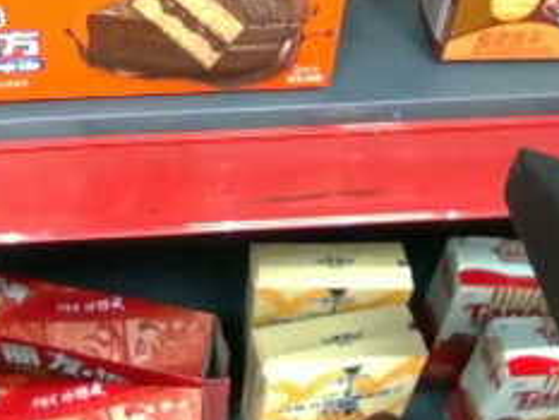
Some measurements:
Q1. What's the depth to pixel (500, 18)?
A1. 31.7 cm

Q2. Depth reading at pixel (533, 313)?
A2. 64.6 cm

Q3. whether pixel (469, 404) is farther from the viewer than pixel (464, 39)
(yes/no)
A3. Yes

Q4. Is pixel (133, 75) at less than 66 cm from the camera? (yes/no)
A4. Yes

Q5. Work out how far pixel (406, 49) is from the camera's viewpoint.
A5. 33.1 cm

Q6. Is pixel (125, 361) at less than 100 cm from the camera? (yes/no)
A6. Yes

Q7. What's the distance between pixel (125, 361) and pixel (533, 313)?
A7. 31.9 cm

